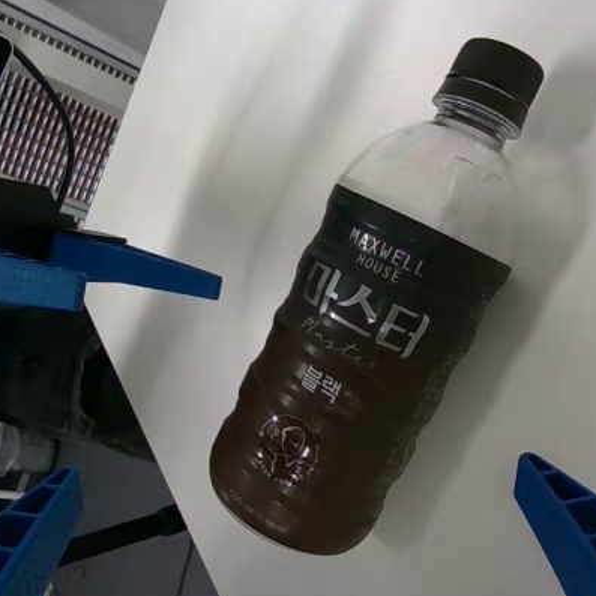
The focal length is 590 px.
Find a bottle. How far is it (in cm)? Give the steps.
Location: (403, 264)
Endpoints: (267, 538), (513, 48)
Apparent size = sqrt((513 - 267)^2 + (538 - 48)^2) = 548 px
Real size: about 18.2 cm
Distance = focal length * real size / apparent size = 590 * 18.2 / 548 = 19.6 cm
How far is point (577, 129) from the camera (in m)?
0.21
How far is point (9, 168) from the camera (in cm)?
300.8
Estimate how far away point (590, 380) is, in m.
0.18
